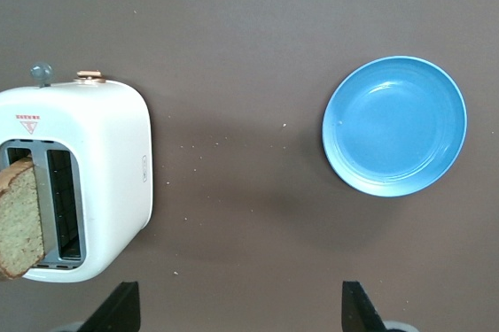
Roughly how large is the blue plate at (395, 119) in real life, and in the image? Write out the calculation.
Actual size: about 19.5 cm
Edge pixels: (329, 159), (460, 93)
Size in pixels = sqrt((460 - 329)^2 + (159 - 93)^2) = 147 px
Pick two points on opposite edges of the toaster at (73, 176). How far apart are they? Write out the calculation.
Actual size: about 21.5 cm
Edge pixels: (51, 84), (98, 274)
Size in pixels = sqrt((98 - 51)^2 + (274 - 84)^2) = 196 px
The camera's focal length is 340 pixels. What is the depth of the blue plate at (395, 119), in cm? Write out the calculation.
Depth = focal length * actual size / size in pixels = 340 * 19.5 / 147 = 45.1 cm
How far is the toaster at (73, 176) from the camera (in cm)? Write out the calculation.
Depth = focal length * actual size / size in pixels = 340 * 21.5 / 196 = 37.3 cm
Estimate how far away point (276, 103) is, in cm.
49.5
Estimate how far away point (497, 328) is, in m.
0.58
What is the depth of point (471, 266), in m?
0.55
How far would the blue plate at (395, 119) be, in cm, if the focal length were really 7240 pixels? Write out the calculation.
Depth = focal length * actual size / size in pixels = 7240 * 19.5 / 147 = 960.4 cm
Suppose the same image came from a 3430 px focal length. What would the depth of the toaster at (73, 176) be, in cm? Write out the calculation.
Depth = focal length * actual size / size in pixels = 3430 * 21.5 / 196 = 376.2 cm
